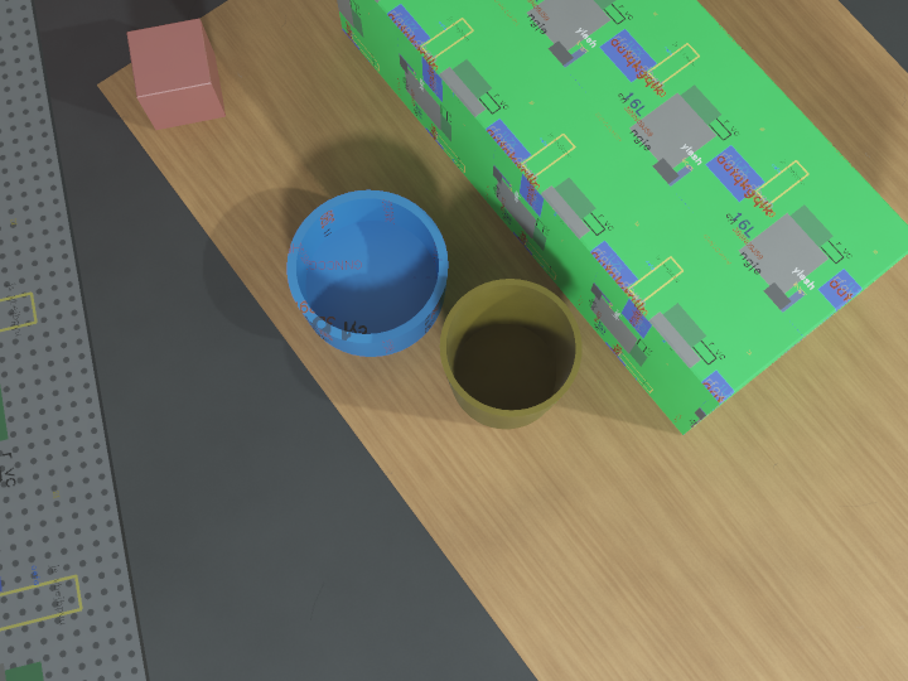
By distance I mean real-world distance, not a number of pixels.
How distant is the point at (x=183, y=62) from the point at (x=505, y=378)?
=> 20cm
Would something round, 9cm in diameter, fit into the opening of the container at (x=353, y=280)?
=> no
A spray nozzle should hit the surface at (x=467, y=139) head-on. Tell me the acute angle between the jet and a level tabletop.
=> 0°
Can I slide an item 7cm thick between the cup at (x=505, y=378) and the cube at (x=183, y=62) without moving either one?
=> yes
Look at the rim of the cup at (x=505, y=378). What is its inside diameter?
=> 5cm
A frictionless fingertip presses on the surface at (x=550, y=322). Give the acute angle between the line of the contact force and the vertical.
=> 85°
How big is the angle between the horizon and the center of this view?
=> 75°
